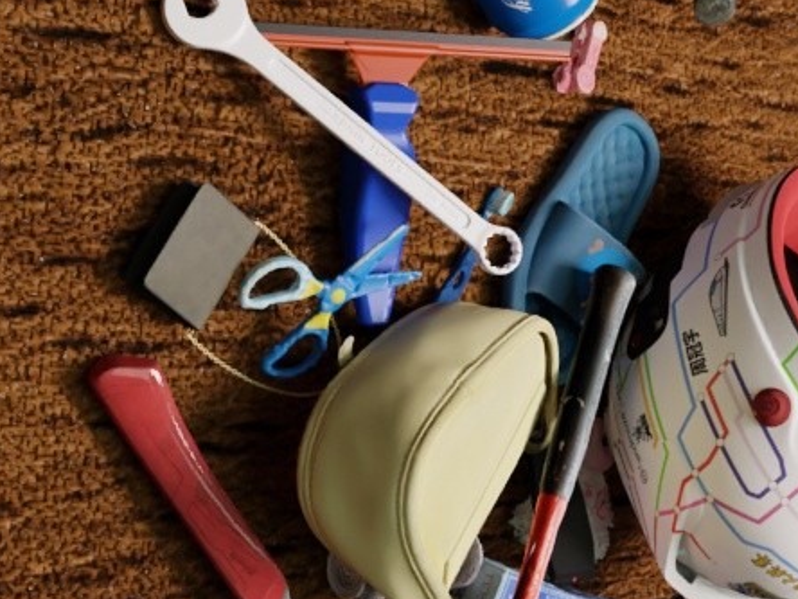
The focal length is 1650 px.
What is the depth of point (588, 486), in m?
1.19
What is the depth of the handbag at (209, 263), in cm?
100.3
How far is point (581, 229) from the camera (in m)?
1.15
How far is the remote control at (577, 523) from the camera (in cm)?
116.6
